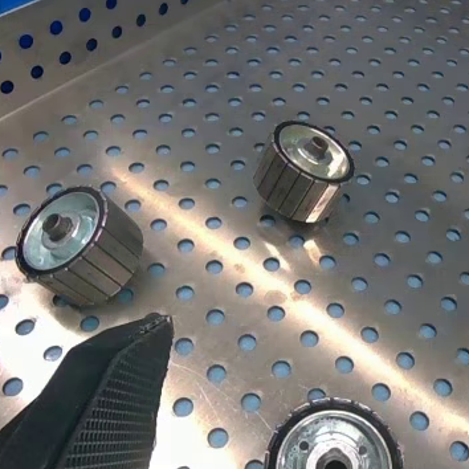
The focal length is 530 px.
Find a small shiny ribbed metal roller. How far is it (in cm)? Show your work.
Location: (305, 167)
Edges: (264, 151), (340, 194)
Apparent size = sqrt((340 - 264)^2 + (194 - 151)^2) = 87 px
Actual size: about 3.5 cm
Depth = focal length * actual size / apparent size = 530 * 3.5 / 87 = 21.3 cm
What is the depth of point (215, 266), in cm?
21.4
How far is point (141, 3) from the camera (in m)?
0.275
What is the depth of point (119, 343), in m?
0.082
